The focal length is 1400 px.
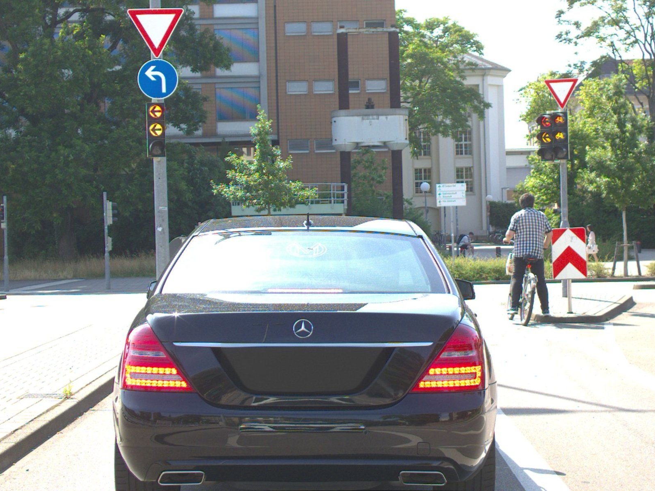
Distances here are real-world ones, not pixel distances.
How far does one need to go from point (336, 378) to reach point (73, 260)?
2285 inches

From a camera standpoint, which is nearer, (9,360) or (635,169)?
(9,360)

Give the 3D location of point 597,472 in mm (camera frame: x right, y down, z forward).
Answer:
(1630, 1365, 8461)

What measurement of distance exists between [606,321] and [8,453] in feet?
43.5

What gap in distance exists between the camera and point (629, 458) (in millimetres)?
8958

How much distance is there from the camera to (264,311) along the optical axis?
6.08 meters

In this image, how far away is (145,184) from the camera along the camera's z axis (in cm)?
6001

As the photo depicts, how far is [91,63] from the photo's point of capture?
192 ft

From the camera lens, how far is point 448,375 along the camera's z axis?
610cm

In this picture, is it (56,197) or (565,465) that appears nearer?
(565,465)

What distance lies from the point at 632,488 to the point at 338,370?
8.87ft

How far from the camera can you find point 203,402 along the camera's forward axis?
6.02m

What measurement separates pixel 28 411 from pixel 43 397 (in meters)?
0.77

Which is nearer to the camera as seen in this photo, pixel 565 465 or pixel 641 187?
pixel 565 465

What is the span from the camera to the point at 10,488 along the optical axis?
787cm

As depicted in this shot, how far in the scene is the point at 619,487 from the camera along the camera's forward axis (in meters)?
8.04

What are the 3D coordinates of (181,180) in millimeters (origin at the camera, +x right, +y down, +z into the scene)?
(-6301, -2803, 60804)

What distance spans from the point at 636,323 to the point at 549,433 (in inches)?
427

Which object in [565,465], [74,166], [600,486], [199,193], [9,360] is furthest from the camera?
[199,193]

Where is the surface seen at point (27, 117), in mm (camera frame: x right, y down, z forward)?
(-14992, -6348, 70289)

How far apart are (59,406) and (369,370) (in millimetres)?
5064

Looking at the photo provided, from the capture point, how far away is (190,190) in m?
62.0

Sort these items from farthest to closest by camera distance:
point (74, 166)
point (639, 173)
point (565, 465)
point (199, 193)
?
point (199, 193)
point (74, 166)
point (639, 173)
point (565, 465)
